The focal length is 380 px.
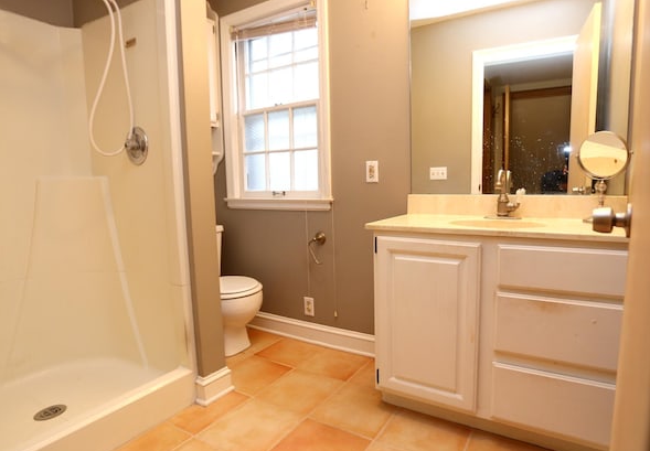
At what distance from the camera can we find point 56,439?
1.33 metres

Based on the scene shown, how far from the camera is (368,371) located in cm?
212

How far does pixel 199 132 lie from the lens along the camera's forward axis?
1.77 m

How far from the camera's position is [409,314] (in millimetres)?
1601

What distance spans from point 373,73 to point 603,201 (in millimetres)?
1262

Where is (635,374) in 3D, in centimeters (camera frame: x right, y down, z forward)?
(33, 16, 40)

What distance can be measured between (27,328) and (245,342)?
1136 millimetres

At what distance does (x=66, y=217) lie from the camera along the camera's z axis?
6.83 feet

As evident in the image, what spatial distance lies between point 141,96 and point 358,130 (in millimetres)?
1113

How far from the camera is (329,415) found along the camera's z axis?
1.73 meters

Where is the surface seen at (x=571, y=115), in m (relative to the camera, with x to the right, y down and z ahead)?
(1.10, -0.49, 1.68)

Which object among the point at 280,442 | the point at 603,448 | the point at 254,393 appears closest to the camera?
the point at 603,448

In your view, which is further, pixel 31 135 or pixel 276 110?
pixel 276 110

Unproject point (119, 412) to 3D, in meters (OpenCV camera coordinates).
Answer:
(-0.81, 0.74, 1.52)

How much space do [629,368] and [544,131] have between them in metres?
1.55

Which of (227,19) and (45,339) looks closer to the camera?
(45,339)

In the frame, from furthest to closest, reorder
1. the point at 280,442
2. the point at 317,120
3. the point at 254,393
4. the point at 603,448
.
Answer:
the point at 317,120
the point at 254,393
the point at 280,442
the point at 603,448

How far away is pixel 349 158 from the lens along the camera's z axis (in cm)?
221

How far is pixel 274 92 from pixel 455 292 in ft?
5.79

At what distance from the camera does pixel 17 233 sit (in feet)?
6.38

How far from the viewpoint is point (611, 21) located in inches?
62.2

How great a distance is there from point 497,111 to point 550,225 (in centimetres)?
65

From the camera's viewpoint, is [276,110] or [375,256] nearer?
[375,256]
